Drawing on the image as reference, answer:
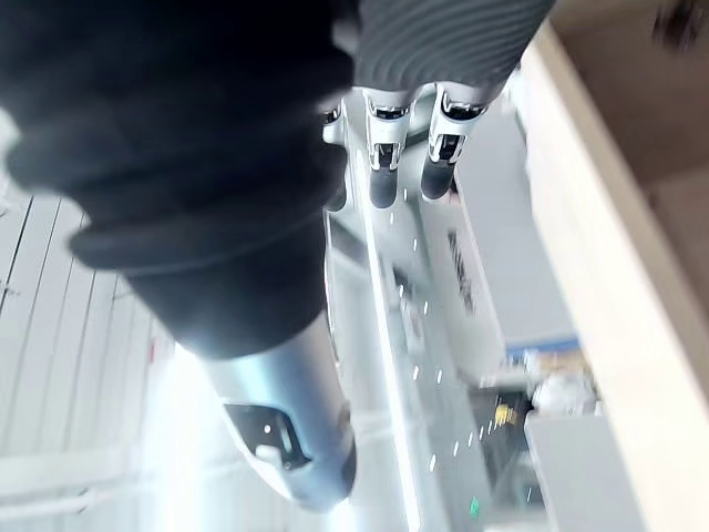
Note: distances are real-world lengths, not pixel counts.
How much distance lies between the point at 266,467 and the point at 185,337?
37mm

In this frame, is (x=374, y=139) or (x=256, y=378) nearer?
(x=256, y=378)

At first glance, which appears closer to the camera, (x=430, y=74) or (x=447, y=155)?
(x=430, y=74)

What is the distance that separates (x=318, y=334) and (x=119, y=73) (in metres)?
0.054

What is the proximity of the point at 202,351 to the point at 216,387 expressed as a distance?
0.40 inches

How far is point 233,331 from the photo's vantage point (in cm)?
6.1

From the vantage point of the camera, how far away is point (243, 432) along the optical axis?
2.91 inches

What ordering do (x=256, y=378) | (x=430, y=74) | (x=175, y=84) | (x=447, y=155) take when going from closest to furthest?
1. (x=175, y=84)
2. (x=256, y=378)
3. (x=430, y=74)
4. (x=447, y=155)

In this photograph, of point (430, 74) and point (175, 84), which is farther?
point (430, 74)

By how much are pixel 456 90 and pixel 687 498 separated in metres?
0.434

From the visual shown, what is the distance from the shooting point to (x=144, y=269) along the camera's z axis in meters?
0.055

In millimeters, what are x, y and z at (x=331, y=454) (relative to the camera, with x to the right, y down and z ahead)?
(-4, 43, 81)

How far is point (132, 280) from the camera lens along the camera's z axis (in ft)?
0.202

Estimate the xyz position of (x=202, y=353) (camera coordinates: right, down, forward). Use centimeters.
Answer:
(-2.8, 1.5, 6.6)

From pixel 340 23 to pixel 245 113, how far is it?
3.1cm

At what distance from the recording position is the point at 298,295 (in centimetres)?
6.2

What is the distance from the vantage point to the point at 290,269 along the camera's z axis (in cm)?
5.9

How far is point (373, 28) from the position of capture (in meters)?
0.093

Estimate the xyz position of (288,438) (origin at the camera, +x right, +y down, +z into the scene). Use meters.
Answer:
(-0.013, 0.035, 0.073)

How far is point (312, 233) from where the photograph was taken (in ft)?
0.206

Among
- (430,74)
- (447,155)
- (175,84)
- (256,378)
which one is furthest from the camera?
(447,155)

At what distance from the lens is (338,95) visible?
2.68 inches
